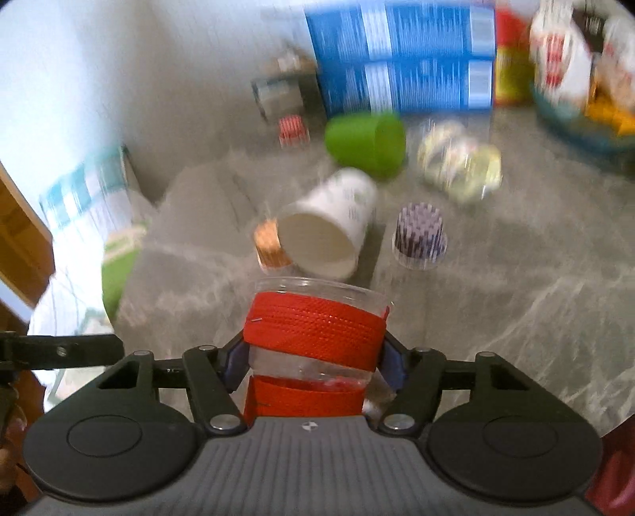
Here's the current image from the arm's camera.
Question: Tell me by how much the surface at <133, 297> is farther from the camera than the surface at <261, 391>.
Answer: The surface at <133, 297> is 18.3 cm farther back.

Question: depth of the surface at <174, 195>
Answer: The camera is 42.8 cm from the surface at <174, 195>.

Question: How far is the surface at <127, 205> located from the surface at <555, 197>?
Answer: It comes to 88.6 cm.

